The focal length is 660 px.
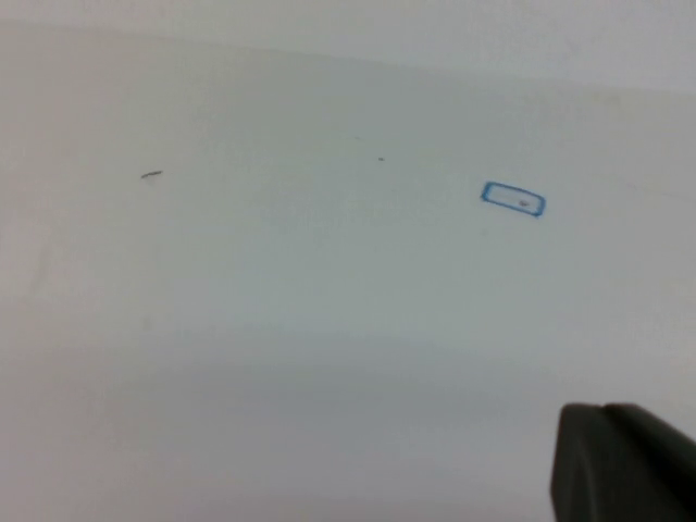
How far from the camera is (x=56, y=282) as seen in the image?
1.063 feet

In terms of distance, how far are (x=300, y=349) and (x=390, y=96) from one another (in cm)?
25.7

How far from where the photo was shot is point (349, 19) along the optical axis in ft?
1.717

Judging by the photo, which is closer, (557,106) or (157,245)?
(157,245)

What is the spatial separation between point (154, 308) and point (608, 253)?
0.852 ft

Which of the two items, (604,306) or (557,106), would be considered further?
(557,106)

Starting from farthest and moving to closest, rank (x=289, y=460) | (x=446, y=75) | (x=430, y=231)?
1. (x=446, y=75)
2. (x=430, y=231)
3. (x=289, y=460)

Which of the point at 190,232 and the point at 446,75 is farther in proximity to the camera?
the point at 446,75

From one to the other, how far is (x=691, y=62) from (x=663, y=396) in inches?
13.64

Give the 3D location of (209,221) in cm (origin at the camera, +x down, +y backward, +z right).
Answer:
(-2.7, -37.1, -7.3)

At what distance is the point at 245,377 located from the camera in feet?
0.972

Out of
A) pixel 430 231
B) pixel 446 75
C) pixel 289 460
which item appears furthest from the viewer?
pixel 446 75

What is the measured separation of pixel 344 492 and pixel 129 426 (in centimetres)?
9.2

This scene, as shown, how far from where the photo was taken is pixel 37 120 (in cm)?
42.0

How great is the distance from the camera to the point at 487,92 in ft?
1.689

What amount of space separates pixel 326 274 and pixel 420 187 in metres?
0.104

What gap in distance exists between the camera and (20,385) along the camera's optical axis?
0.913 feet

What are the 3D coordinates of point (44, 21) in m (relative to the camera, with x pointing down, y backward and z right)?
(-0.192, -0.514, -0.229)

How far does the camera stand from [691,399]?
1.057ft

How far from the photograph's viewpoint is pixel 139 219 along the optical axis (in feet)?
1.199

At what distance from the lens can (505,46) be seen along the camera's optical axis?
1.761 ft

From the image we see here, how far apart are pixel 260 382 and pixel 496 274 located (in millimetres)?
150

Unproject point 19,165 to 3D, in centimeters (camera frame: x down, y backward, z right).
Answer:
(-5.9, -38.2, -18.5)
